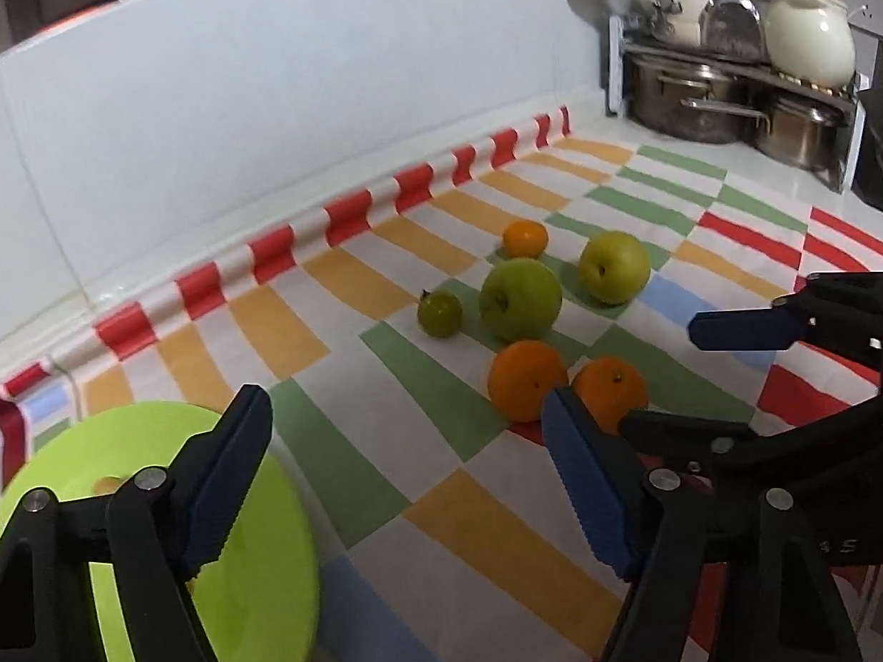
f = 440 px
the small green fruit seen at (441, 311) est. width:
2.8 cm.
the small green fruit seen at (441, 311)/the lime green plate seen at (254, 601) farther from lens:
The small green fruit.
